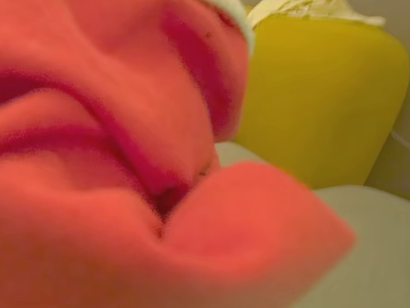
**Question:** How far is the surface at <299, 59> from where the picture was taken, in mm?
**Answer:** About 909 mm.

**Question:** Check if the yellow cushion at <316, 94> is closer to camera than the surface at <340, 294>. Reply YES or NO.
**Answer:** NO.

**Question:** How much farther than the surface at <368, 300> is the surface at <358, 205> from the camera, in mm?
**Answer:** About 254 mm.

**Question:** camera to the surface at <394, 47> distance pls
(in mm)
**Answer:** About 952 mm.

